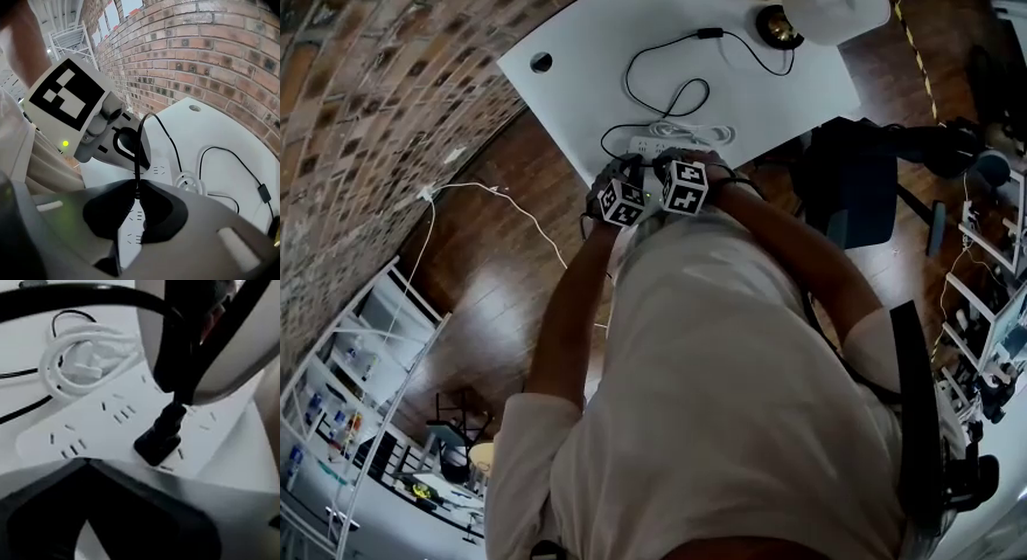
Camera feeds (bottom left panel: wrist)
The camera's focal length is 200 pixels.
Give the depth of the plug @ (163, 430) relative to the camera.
115 millimeters
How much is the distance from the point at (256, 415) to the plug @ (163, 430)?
150 millimeters
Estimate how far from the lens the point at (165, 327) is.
95 millimeters
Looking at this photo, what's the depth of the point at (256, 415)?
217 millimeters
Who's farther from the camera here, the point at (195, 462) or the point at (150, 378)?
The point at (150, 378)
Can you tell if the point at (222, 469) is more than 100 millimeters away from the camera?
Yes
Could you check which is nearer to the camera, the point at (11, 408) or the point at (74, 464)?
The point at (74, 464)
